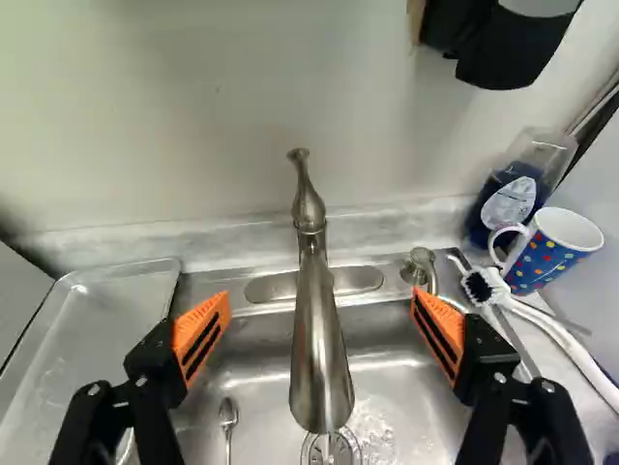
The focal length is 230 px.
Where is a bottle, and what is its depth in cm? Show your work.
Pixel: (516, 189)
Edges: (493, 169), (543, 204)
Size in the image = sqrt((543 - 493)**2 + (204 - 169)**2) = 61 px
Physical size ~ 9.0 cm
Depth = focal length * physical size / size in the image = 230 * 9.0 / 61 = 33.9 cm
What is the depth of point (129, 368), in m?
0.101
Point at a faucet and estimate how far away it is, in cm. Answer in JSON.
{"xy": [321, 396], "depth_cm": 16.2}
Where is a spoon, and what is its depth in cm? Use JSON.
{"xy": [228, 412], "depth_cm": 45.7}
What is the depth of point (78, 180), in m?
0.336
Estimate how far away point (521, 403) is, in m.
0.100
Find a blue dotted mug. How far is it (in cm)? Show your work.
Pixel: (559, 237)
Edges: (531, 220), (563, 273)
Size in the image = sqrt((563 - 531)**2 + (273 - 220)**2) = 62 px
Physical size ~ 9.3 cm
Depth = focal length * physical size / size in the image = 230 * 9.3 / 62 = 34.5 cm
